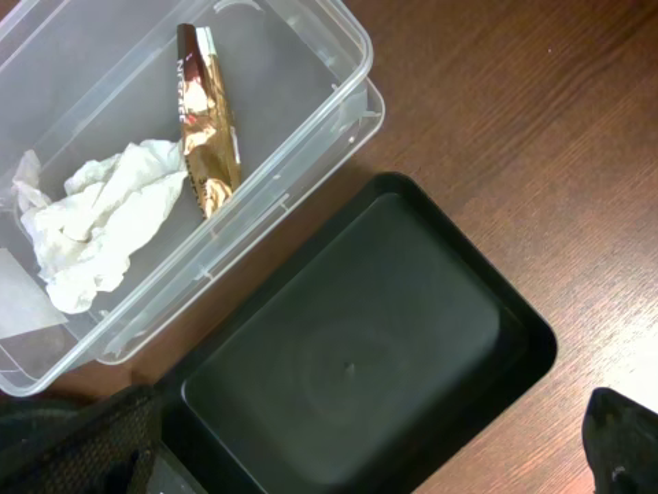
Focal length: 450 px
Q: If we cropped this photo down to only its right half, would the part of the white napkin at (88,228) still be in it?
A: no
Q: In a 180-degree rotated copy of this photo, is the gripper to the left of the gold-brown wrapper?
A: yes
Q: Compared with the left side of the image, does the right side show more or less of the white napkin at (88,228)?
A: less
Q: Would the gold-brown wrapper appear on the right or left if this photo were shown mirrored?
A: right
